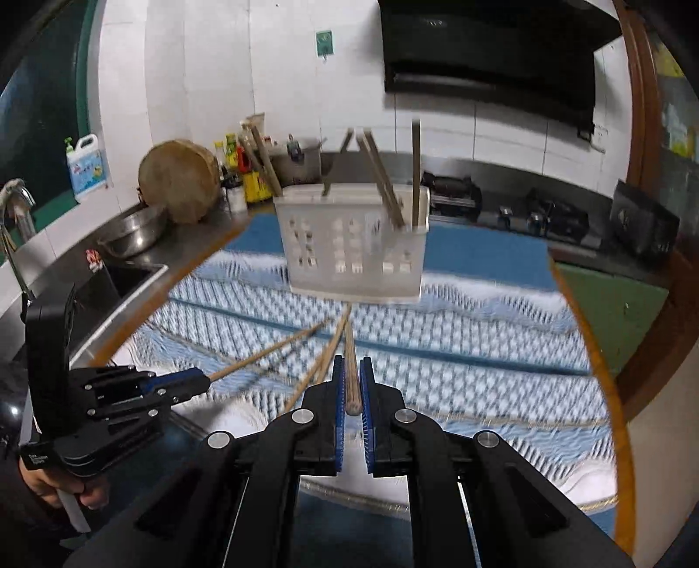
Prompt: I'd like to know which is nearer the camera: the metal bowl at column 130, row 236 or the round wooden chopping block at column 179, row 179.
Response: The metal bowl

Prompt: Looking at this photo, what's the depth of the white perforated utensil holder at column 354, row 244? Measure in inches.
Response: 12.8 in

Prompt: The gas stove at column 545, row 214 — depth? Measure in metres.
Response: 0.699 m

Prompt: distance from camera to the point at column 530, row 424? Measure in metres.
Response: 0.203 m

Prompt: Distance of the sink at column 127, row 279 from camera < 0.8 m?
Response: Yes

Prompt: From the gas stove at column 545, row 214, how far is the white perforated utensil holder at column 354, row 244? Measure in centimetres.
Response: 79.0 cm

